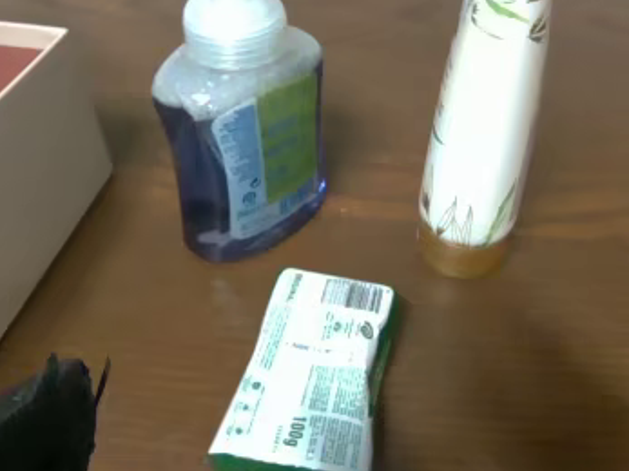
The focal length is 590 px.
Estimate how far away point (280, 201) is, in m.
0.293
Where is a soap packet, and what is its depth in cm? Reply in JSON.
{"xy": [289, 451], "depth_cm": 19.9}
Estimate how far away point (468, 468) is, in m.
0.228
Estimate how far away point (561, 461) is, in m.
0.231
